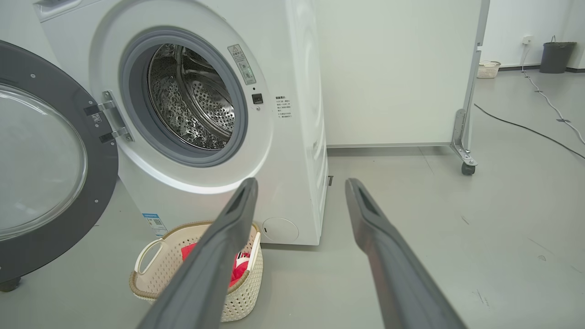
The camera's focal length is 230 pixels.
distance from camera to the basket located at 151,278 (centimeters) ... 52
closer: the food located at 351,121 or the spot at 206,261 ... Not in the image
